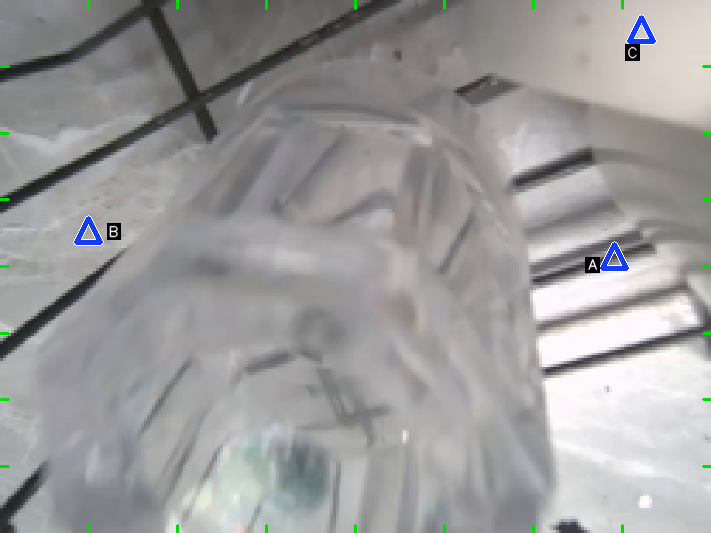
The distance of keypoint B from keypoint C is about 17 centimetres.
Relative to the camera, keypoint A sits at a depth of 17 centimetres.
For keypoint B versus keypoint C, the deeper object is keypoint B.
